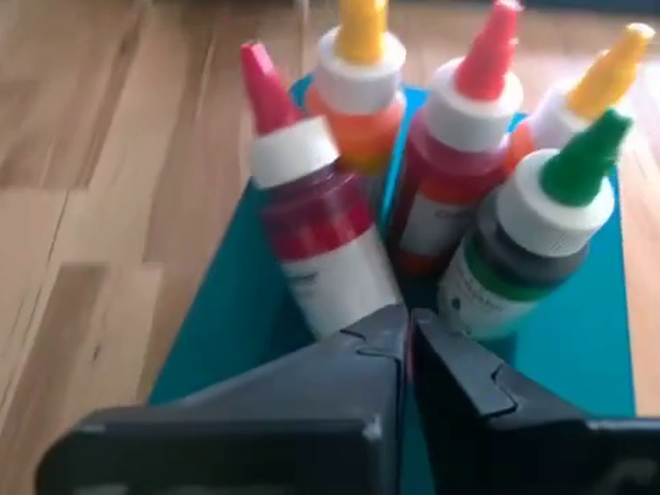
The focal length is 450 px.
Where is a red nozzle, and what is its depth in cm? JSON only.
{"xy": [274, 110], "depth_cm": 12.9}
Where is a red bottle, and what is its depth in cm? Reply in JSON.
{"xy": [458, 138], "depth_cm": 14.0}
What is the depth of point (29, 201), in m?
0.209
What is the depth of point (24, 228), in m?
0.202
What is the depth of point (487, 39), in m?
0.125
